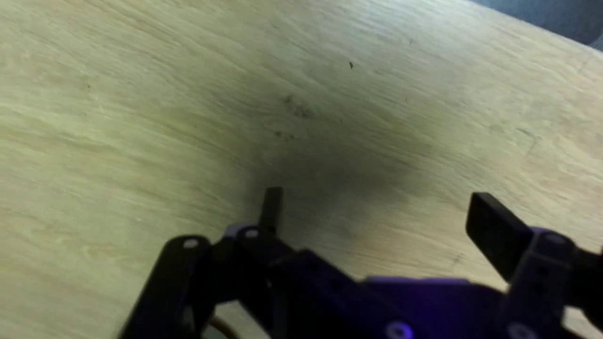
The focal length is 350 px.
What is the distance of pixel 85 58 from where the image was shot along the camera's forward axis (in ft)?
0.916

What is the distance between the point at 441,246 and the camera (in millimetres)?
310

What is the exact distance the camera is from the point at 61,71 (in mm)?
284

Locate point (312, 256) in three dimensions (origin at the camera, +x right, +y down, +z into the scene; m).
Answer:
(0.002, 0.024, 0.096)

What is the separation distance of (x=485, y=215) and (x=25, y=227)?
1.308 ft

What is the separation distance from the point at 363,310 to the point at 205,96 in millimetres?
245

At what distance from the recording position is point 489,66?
256mm

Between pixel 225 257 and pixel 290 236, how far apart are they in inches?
8.21

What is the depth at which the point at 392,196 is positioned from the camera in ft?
0.972

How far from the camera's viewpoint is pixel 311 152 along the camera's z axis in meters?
0.289

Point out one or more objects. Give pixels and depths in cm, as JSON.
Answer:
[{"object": "desk", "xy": [142, 155], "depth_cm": 30.2}]

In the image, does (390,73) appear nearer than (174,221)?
Yes

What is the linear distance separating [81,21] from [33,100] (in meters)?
0.084

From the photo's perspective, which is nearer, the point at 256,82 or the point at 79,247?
the point at 256,82

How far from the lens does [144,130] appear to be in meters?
0.295

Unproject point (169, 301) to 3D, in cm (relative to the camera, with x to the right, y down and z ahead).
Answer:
(-3.3, 3.2, 8.4)

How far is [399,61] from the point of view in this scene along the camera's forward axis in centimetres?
26.0
